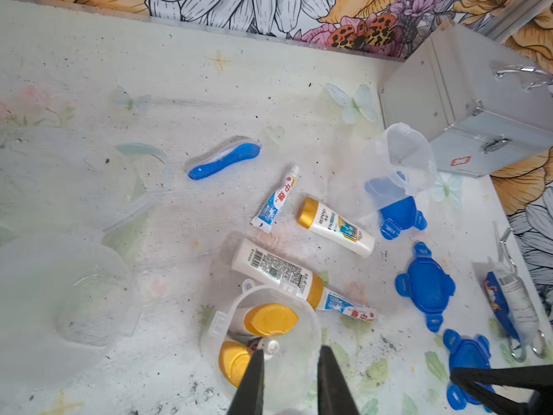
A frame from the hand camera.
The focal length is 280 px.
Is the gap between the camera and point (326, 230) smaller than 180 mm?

No.

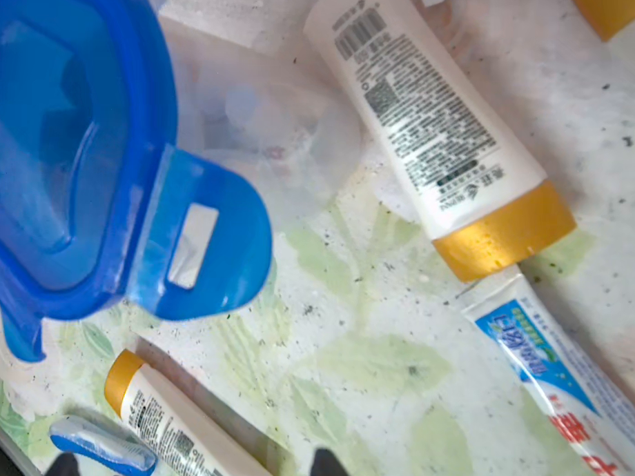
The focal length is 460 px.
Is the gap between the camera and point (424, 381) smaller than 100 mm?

No.

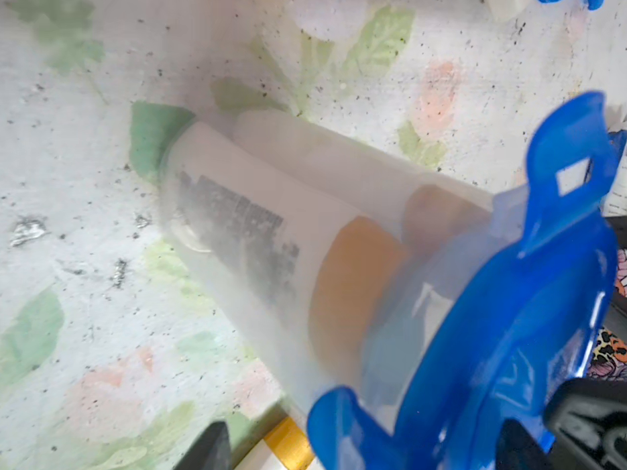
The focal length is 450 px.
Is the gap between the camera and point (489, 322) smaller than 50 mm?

No.

